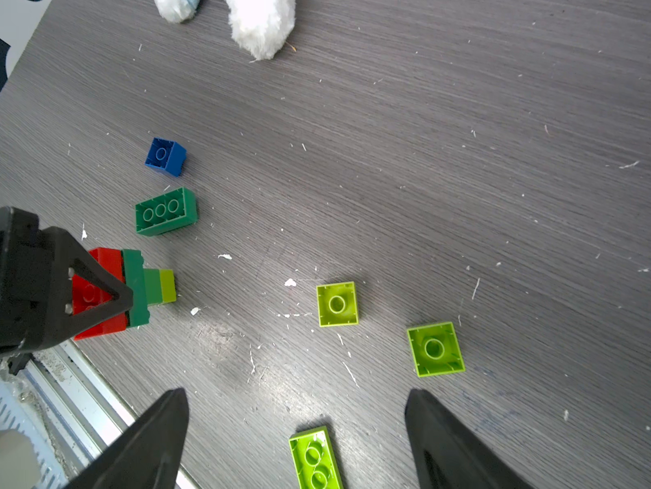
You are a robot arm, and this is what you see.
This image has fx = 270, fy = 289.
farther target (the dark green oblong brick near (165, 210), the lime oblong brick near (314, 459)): the dark green oblong brick
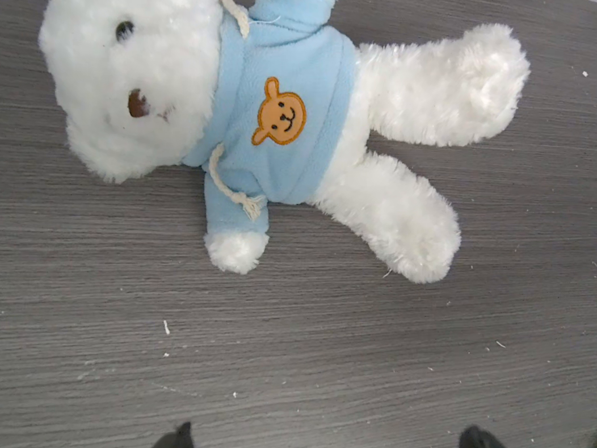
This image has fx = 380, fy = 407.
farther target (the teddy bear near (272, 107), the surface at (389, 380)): the surface at (389, 380)
